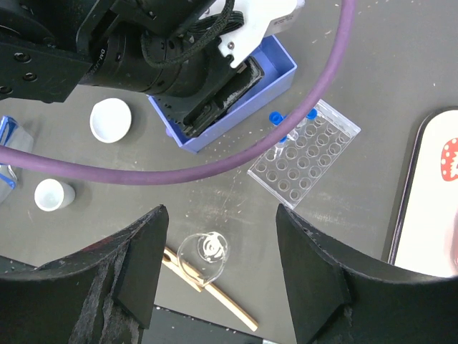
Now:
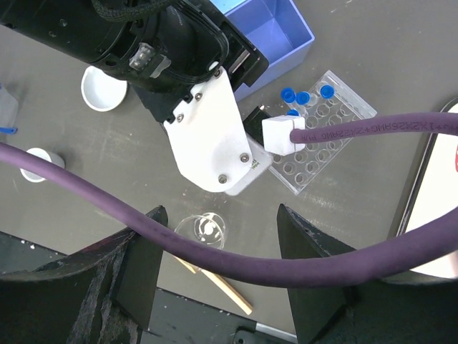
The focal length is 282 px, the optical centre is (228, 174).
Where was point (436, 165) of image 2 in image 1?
[422, 174]
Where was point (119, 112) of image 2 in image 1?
[124, 142]
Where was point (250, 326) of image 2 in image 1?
[257, 343]
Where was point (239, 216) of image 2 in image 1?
[240, 234]
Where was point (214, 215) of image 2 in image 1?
[217, 235]
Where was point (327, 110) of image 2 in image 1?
[315, 130]
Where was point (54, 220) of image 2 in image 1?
[65, 247]
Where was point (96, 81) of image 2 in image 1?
[103, 116]
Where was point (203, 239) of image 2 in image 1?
[207, 258]
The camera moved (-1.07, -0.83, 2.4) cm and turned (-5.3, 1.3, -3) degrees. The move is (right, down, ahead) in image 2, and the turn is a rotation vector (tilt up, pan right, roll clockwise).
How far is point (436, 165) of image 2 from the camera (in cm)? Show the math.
In image 1: (422, 174)
Lens distortion: small
Corrected for the turn = (422, 174) rotated by (5.3, -1.3, 3) degrees = (414, 158)
Parallax in x = 414 - 436 = -22 px
Pixels from centre = 414 - 228 = 186 px
Depth = (focal length · move right - pixels from centre · move ahead) / parallax = (282 · (-1.07) - 186 · 2.4) / (-22) = (-301.74 - 446.4) / (-22) = -748.14 / (-22) = 34.0 cm
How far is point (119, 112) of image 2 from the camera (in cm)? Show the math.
In image 1: (124, 142)
Lens distortion: small
Corrected for the turn = (124, 142) rotated by (5.3, -1.3, 3) degrees = (117, 109)
Parallax in y = 109 - 112 = -3 px, too small to triangulate
Depth by eye ≈ 39.0 cm
